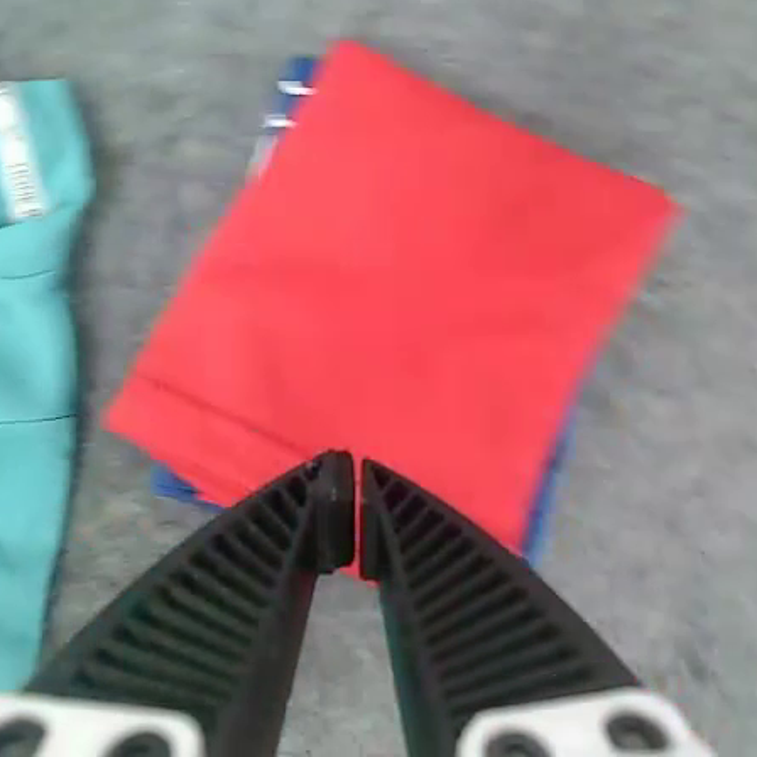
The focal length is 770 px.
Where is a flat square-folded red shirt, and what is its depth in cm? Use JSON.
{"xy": [409, 284], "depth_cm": 25.6}
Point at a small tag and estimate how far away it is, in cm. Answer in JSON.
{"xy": [286, 107], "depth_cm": 28.1}
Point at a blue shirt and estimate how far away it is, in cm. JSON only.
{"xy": [183, 489], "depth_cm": 25.5}
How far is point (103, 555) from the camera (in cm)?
28.1
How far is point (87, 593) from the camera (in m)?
0.279
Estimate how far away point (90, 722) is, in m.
0.072
